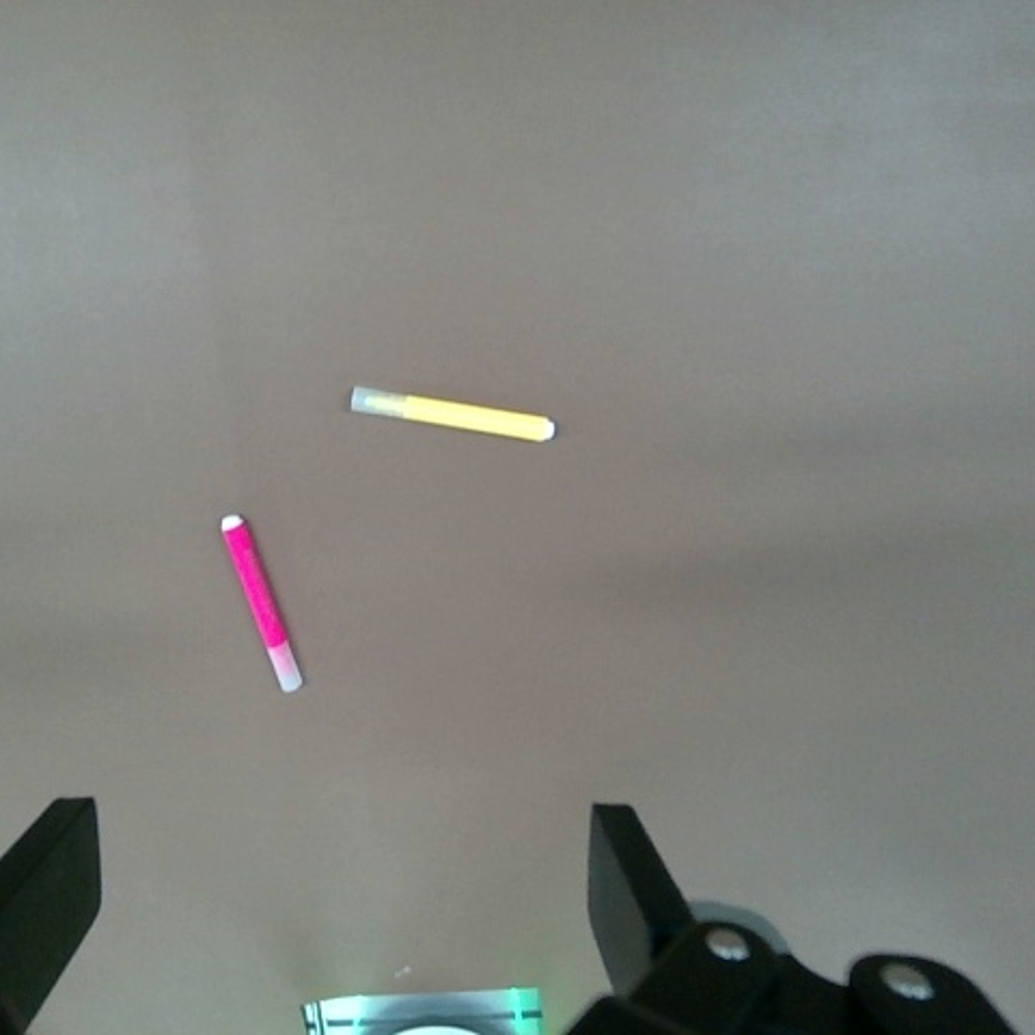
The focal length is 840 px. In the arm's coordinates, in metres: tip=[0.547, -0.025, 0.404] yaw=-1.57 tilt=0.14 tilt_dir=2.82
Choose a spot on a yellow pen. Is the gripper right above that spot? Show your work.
Yellow pen: at (453, 415)
Going straight down, the gripper lands at: (412, 460)
Gap right in the picture ≈ 0.027 m
Gap up in the picture ≈ 0.031 m
Picture right, in the arm's axes = (cos(yaw), sin(yaw)) = (cos(-1.57), sin(-1.57)) = (0.001, -1.000)
Picture up, in the arm's axes = (-sin(yaw), cos(yaw)) = (1.000, 0.001)
Move = gap right · picture right + gap up · picture up = 0.027 · (0.001, -1.000) + 0.031 · (1.000, 0.001) = (0.031, -0.027) m
Goal = tip + move = (0.547, -0.025) + (0.031, -0.027) = (0.578, -0.052) m
Distance to move = √(0.031² + (-0.027)²) = 0.041 m
Lined up (within 0.02 m)? 0.041 ≥ 0.02, so no
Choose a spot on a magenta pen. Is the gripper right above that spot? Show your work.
Magenta pen: at (259, 602)
Going straight down, the gripper lands at: (412, 460)
Gap right in the picture ≈ -0.108 m
Gap up in the picture ≈ -0.099 m
Picture right, in the arm's axes = (cos(yaw), sin(yaw)) = (cos(-1.57), sin(-1.57)) = (0.001, -1.000)
Picture up, in the arm's axes = (-sin(yaw), cos(yaw)) = (1.000, 0.001)
Move = gap right · picture right + gap up · picture up = -0.108 · (0.001, -1.000) + (-0.099) · (1.000, 0.001) = (-0.099, 0.108) m
Goal = tip + move = (0.547, -0.025) + (-0.099, 0.108) = (0.448, 0.083) m
Distance to move = √((-0.099)² + 0.108²) = 0.147 m
Lined up (within 0.02 m)? 0.147 ≥ 0.02, so no
